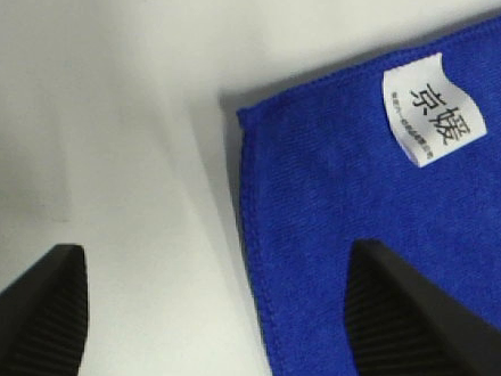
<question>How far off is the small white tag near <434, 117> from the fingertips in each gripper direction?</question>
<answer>right by 6.9 cm, up by 1.5 cm, forward by 6.3 cm</answer>
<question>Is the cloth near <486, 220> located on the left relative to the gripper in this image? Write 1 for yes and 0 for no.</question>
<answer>0</answer>
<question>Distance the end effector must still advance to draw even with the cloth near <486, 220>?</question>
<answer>7.3 cm</answer>
